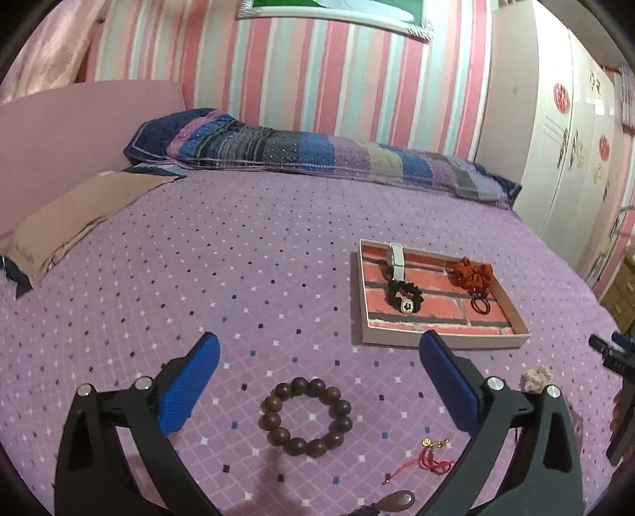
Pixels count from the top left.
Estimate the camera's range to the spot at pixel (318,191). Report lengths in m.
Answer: 0.854 m
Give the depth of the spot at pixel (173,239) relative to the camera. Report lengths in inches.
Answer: 19.1 in
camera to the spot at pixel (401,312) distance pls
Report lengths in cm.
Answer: 38.2 cm
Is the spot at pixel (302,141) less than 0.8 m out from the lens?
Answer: no
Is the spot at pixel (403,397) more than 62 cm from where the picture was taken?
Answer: no
